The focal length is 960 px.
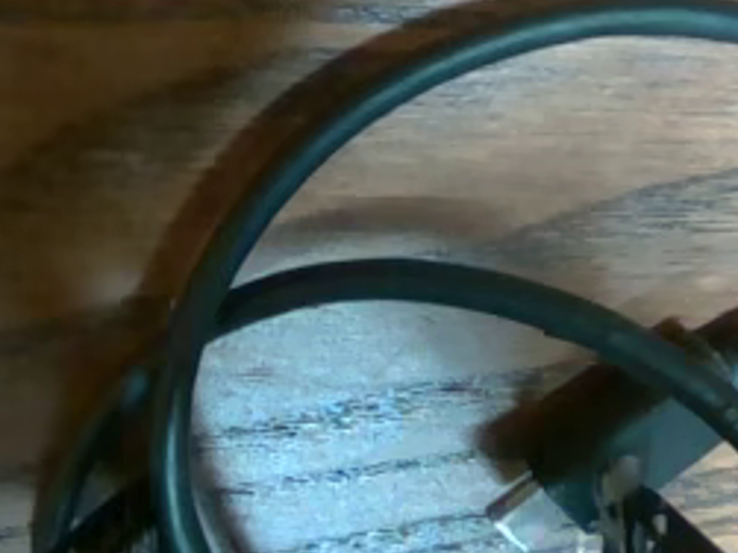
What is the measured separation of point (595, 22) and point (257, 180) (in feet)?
0.10

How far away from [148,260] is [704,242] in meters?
0.05

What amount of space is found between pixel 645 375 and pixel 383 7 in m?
0.04

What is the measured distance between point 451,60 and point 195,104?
0.02 metres

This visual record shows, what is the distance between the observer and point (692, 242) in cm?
9.1

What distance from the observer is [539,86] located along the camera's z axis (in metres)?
0.08

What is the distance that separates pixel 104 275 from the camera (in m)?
0.09

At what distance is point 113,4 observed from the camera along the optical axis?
0.240 ft

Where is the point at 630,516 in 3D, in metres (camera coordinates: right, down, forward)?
(0.024, 0.021, 0.087)

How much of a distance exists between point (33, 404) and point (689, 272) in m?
0.06

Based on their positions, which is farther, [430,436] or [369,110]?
[430,436]

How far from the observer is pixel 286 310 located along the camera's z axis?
87 mm

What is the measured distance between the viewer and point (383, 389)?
3.72 inches

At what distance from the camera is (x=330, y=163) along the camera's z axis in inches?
3.24

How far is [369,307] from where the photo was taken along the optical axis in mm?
90

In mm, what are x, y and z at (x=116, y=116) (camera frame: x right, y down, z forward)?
(-21, -13, 78)

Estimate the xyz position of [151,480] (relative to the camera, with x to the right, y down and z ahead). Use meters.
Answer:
(-0.020, 0.019, 0.091)

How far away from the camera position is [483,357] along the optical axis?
0.309 ft

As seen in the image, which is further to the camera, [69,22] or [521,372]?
[521,372]

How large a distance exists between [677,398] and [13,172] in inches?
2.44

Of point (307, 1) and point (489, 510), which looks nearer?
point (307, 1)
